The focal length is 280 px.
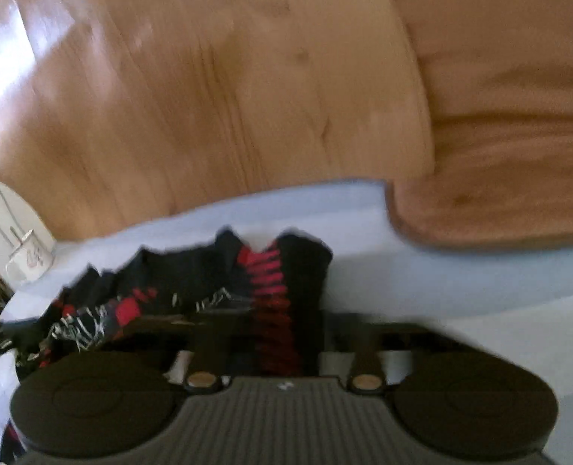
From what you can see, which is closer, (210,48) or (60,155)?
(210,48)

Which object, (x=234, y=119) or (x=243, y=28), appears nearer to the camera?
(x=243, y=28)

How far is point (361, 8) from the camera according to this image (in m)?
0.146

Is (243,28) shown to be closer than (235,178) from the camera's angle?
Yes

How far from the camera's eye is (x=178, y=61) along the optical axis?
0.695 feet

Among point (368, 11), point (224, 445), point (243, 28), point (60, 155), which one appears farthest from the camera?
point (60, 155)

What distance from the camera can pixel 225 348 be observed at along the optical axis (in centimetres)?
6.8

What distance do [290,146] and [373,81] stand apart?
0.095 meters

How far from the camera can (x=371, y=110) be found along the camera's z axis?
192mm

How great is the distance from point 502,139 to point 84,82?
41.7 centimetres

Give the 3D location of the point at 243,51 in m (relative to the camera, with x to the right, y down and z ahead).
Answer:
(-0.036, -0.152, 0.196)

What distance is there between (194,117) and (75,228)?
37.3 cm

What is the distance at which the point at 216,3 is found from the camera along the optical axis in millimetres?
170

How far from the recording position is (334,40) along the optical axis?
170mm

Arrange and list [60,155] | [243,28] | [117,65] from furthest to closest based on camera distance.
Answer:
1. [60,155]
2. [117,65]
3. [243,28]

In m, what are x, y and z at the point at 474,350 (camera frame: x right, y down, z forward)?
(0.052, 0.033, 0.060)

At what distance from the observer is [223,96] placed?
0.228 m

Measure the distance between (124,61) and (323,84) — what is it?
8.22 inches

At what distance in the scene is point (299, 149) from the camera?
0.241 metres

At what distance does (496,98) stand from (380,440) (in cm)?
22.5

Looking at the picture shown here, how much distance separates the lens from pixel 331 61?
0.182m

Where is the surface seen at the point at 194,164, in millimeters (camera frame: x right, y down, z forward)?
(-100, -74, 285)
